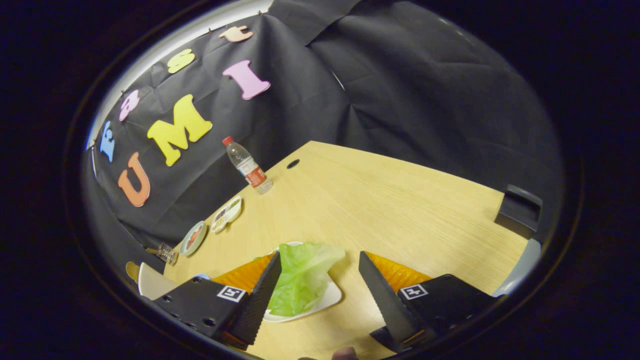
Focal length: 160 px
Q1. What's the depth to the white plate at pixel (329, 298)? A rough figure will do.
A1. 13 cm

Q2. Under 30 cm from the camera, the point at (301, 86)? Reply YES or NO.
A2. NO

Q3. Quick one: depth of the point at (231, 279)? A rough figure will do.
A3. 8 cm

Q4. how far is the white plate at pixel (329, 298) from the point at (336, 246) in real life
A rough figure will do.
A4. 9 cm

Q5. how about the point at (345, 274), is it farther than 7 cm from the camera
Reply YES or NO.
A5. YES

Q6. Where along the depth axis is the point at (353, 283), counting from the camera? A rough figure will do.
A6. 14 cm

